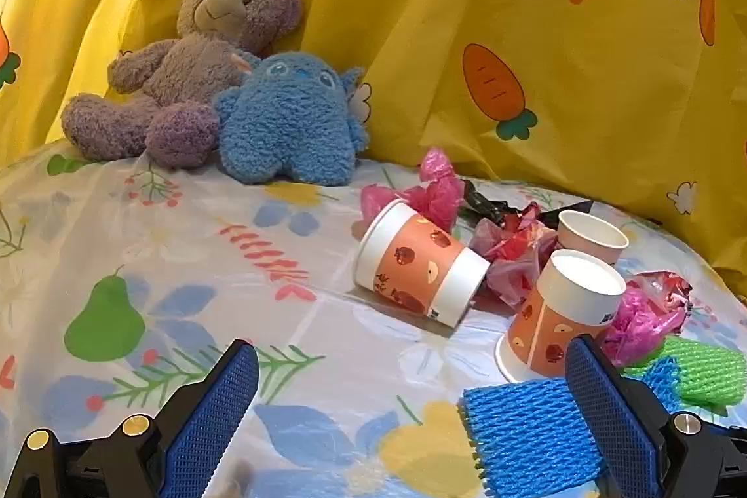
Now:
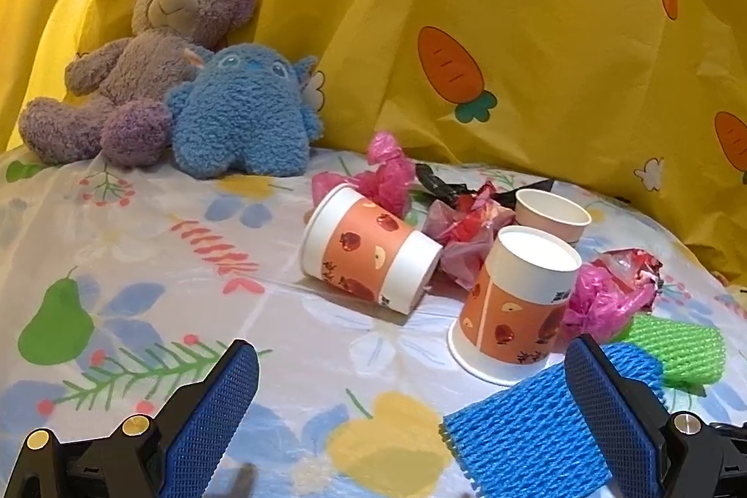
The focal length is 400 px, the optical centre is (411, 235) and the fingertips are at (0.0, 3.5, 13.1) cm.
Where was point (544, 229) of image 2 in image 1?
[589, 252]
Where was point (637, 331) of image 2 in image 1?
[667, 351]
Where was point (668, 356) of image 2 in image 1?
[695, 376]
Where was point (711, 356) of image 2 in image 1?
[735, 378]
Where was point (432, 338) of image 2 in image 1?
[477, 351]
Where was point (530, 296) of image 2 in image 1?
[580, 318]
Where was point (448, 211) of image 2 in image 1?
[495, 230]
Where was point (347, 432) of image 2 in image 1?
[398, 438]
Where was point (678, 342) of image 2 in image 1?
[705, 363]
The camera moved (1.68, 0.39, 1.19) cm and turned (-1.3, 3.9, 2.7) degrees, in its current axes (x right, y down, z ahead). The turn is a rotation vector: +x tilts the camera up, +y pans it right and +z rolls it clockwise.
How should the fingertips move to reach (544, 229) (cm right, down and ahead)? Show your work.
Same point in image 1: (589, 252)
Lens distortion: too large to triangulate
Depth by eye ≈ 29.8 cm
Right of the camera ≈ 10.3 cm
Down from the camera ≈ -0.5 cm
From the fingertips = (right, down, depth) - fingertips = (10.3, -0.5, 29.8) - (0.0, 3.5, 13.1) = (10.3, -4.0, 16.7) cm
If I closed now, would that point be between the fingertips? no
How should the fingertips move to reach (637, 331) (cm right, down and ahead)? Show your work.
Same point in image 1: (667, 351)
Lens distortion: too large to triangulate
Depth by eye ≈ 26.4 cm
Right of the camera ≈ 17.2 cm
Down from the camera ≈ 7.3 cm
From the fingertips = (right, down, depth) - fingertips = (17.2, 7.3, 26.4) - (0.0, 3.5, 13.1) = (17.2, 3.8, 13.3) cm
If I closed now, would that point be between the fingertips? no
